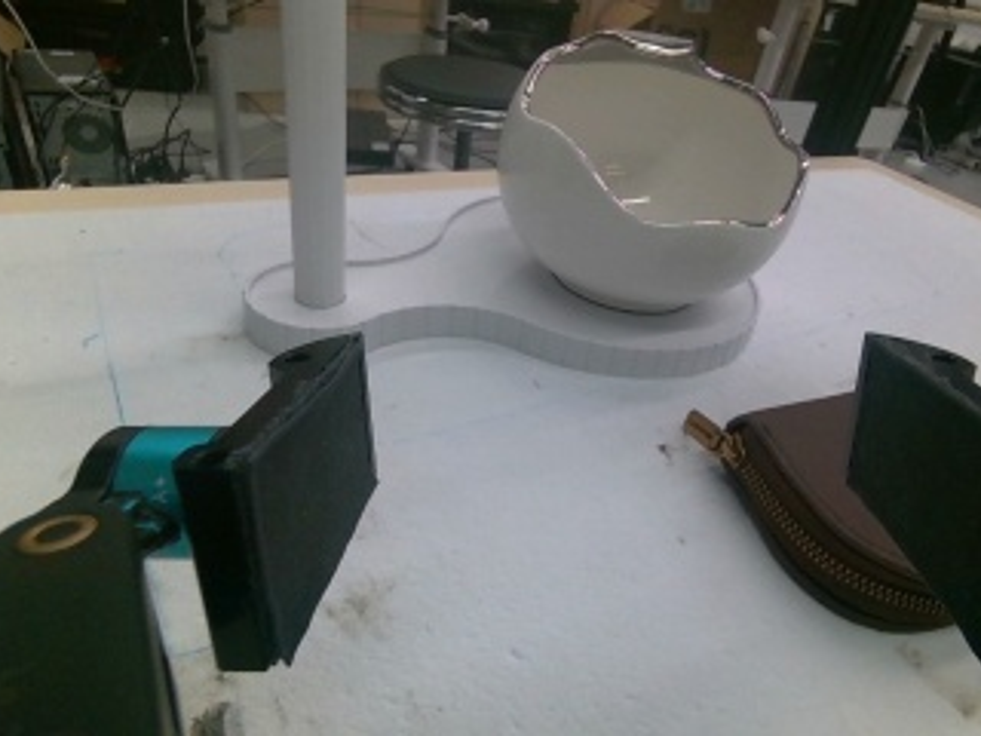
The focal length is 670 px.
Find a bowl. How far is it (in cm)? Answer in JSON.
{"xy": [654, 167], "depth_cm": 34.6}
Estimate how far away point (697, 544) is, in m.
0.216
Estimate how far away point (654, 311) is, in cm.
30.3
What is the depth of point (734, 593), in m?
0.203
